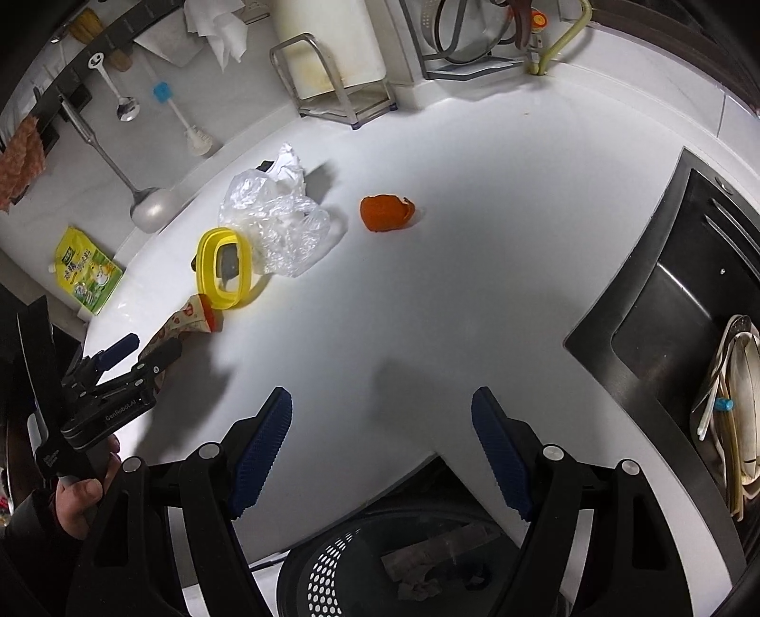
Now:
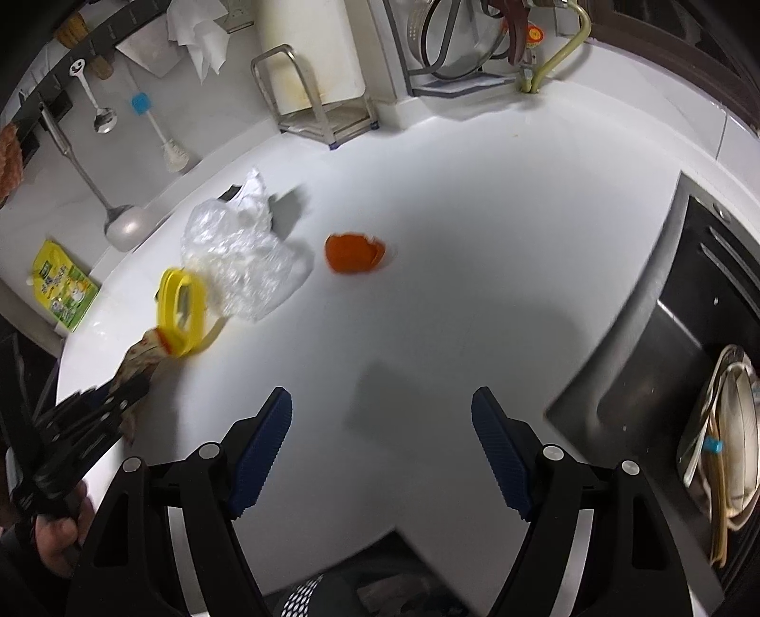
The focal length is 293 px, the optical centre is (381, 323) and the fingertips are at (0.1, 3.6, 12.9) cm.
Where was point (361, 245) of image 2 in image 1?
[395, 203]
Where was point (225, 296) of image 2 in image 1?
[266, 255]
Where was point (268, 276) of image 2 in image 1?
[308, 234]
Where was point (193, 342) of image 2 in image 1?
[238, 295]
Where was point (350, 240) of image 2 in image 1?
[385, 200]
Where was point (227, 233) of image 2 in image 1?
[266, 199]
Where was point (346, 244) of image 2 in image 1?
[381, 203]
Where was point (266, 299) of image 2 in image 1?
[306, 255]
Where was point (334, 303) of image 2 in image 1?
[369, 258]
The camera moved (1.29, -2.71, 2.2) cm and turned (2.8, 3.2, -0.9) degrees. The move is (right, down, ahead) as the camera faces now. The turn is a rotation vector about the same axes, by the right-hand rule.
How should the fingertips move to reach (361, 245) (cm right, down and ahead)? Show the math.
In image 1: (395, 203)
Lens distortion: too large to triangulate
Depth by eye ≈ 19.1 cm
Right of the camera ≈ -1.3 cm
Down from the camera ≈ -5.3 cm
From the fingertips = (right, down, depth) − fingertips = (-1.3, -5.3, 19.1) − (0.1, 3.6, 12.9) = (-1.4, -8.9, 6.2) cm
Between the fingers? no
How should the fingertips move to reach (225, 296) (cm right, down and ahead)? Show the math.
In image 1: (266, 255)
Lens distortion: too large to triangulate
Depth by eye ≈ 20.9 cm
Right of the camera ≈ -12.4 cm
Down from the camera ≈ -2.2 cm
From the fingertips = (right, down, depth) − fingertips = (-12.4, -2.2, 20.9) − (0.1, 3.6, 12.9) = (-12.5, -5.8, 8.0) cm
Between the fingers? no
